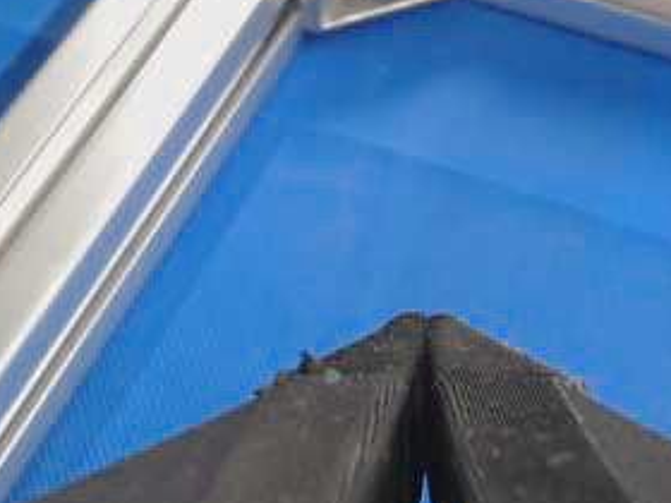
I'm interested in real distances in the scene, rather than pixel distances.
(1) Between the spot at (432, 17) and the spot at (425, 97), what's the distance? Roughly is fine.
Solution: 0.02 m
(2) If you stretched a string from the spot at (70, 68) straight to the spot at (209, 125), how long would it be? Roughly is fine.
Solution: 0.03 m
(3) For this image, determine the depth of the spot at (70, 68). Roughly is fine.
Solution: 0.27 m
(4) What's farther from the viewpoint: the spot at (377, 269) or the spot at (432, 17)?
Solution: the spot at (432, 17)
